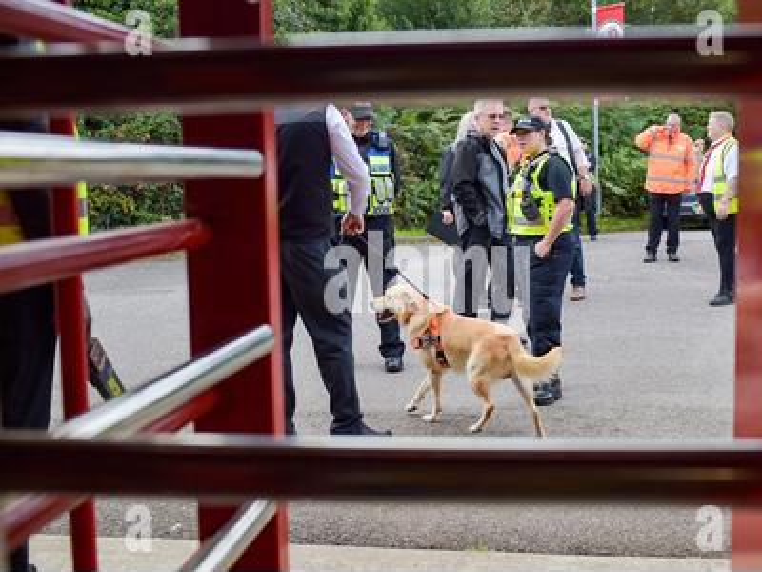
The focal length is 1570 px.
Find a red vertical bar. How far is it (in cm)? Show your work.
Location: (75, 361)
Edge pixels: (63, 117), (86, 571)
Size in the image = sqrt((86 - 63)^2 + (571 - 117)^2) = 455 px
True size ≈ 130.2 cm
Depth = focal length * true size / size in the image = 1570 * 130.2 / 455 = 449.3 cm
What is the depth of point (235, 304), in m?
4.409
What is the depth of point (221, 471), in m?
3.552
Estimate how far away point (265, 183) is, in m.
4.405
